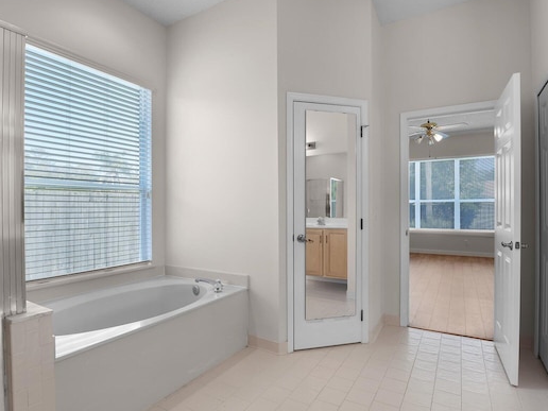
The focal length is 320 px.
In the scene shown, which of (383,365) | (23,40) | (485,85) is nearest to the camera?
(23,40)

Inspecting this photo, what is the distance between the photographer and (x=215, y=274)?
2925mm

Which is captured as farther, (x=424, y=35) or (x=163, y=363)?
(x=424, y=35)

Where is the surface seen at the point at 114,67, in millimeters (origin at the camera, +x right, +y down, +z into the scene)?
(-1361, -1177, 2777)

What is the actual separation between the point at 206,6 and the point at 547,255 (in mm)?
3417

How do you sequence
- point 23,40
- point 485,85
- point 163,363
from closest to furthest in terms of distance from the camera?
point 23,40 < point 163,363 < point 485,85

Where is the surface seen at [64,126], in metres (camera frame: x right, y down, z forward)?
(-1.59, -0.59, 2.47)

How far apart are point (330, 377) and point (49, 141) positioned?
2.63 meters

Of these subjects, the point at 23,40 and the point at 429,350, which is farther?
the point at 429,350

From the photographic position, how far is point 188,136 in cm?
310

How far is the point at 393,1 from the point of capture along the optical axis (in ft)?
9.57

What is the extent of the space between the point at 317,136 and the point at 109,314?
7.29ft

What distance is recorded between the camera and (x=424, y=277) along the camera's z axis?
527 centimetres

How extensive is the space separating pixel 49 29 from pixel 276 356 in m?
2.95

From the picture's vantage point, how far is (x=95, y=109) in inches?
106

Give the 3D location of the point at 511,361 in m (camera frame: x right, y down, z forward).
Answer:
(1.57, 1.03, 2.13)

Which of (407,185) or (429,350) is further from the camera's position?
(407,185)

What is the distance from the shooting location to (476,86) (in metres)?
2.89

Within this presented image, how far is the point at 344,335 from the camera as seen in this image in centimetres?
273

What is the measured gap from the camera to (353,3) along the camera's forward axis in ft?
9.19

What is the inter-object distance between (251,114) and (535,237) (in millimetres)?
2498

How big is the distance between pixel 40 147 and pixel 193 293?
63.6 inches

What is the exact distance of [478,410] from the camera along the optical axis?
186 centimetres
